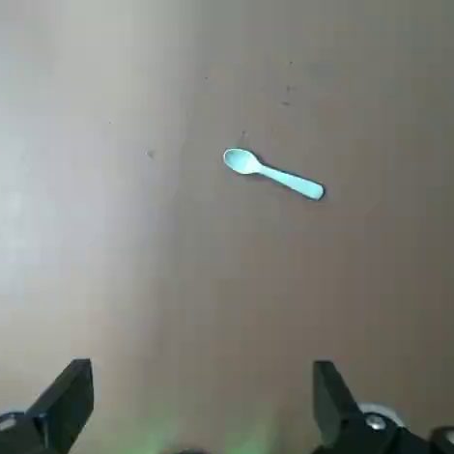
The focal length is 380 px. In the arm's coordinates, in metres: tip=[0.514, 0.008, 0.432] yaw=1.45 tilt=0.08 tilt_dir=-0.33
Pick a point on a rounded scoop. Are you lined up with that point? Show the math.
Rounded scoop: at (241, 159)
Spot straight below the gripper: (226, 216)
Offset right in the picture ≈ 0.023 m
Offset up in the picture ≈ 0.084 m
Picture right, in the arm's axes = (cos(yaw), sin(yaw)) = (cos(1.45), sin(1.45)) = (0.121, 0.993)
Picture up, in the arm's axes = (-sin(yaw), cos(yaw)) = (-0.993, 0.121)
Move = offset right * picture right + offset up * picture up = 0.023 * (0.121, 0.993) + 0.084 * (-0.993, 0.121) = (-0.081, 0.033) m
New position = tip + move = (0.514, 0.008) + (-0.081, 0.033) = (0.433, 0.041) m
Distance to move = sqrt((-0.081)^2 + 0.033^2) = 0.087 m
Lined up (within 0.02 m)? 0.087 >= 0.02, so no
